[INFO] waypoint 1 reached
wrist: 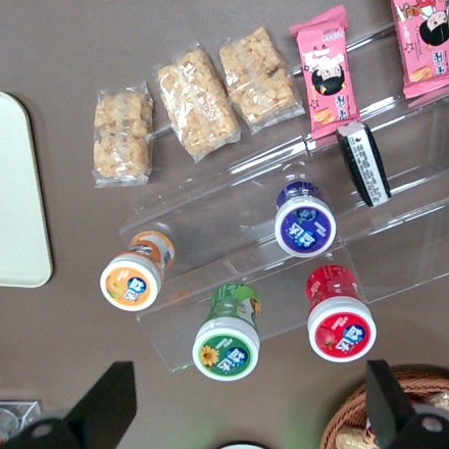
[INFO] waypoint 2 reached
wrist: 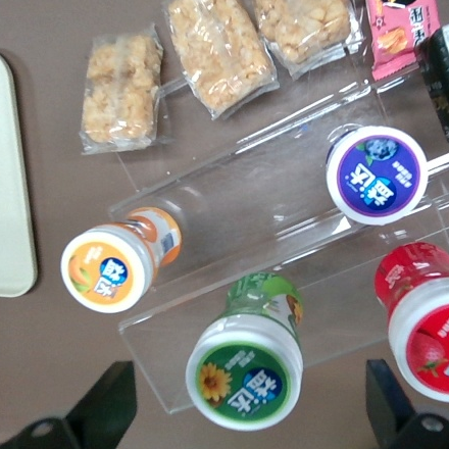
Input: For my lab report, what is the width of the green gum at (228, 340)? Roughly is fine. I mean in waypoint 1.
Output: Around 2 inches across.
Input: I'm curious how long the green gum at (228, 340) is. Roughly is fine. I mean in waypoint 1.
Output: Around 4 inches long.
